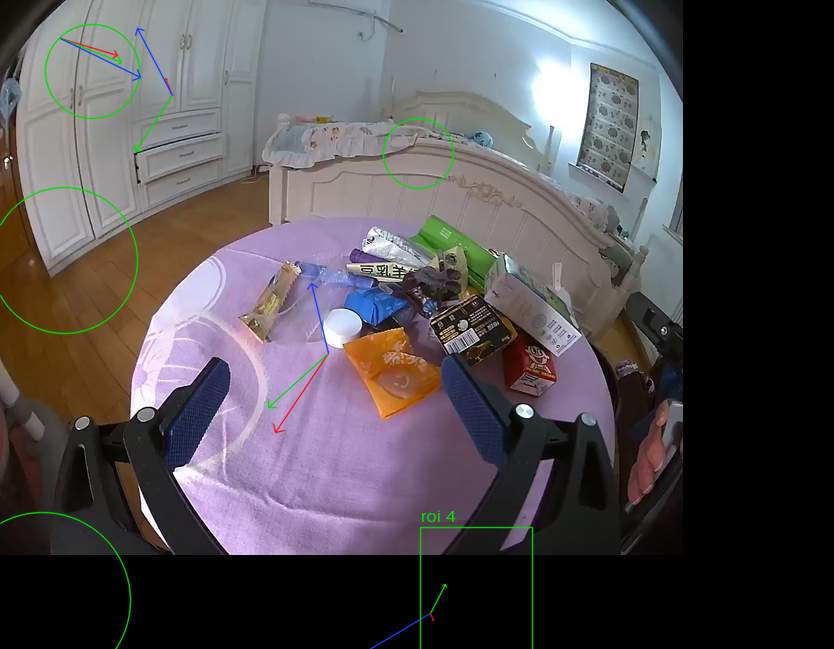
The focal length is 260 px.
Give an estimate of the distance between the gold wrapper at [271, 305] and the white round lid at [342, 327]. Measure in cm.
7.0 centimeters

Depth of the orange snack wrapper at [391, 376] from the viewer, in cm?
18.9 centimeters

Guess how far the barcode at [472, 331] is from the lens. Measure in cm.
20.0 centimeters

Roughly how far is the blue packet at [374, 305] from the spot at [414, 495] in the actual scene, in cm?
15.6 centimeters

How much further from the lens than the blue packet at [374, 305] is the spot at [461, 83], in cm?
178.1 centimeters

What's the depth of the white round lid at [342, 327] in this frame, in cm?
21.7 centimeters

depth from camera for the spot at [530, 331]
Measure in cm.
20.3 centimeters

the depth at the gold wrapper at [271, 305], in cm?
23.9 centimeters

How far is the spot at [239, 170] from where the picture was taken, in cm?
231.5 centimeters

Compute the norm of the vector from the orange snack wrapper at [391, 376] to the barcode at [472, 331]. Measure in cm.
8.0 centimeters

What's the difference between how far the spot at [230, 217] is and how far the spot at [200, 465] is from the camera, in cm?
152.1 centimeters

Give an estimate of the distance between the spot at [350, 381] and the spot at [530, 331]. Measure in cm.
18.0 centimeters

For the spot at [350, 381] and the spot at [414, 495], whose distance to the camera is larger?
The spot at [350, 381]

